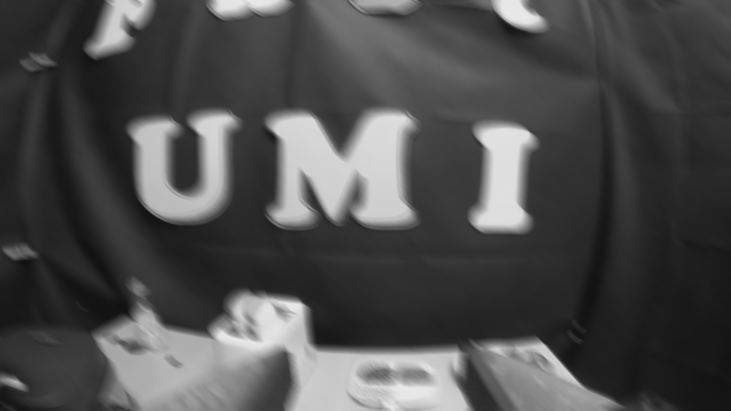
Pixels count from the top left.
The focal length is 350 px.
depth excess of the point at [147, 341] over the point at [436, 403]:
0.11 m
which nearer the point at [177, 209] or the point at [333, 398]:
The point at [333, 398]
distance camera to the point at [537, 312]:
0.87 m
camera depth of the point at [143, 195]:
0.78 m
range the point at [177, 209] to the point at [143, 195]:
0.11 m
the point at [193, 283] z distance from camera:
0.81 m
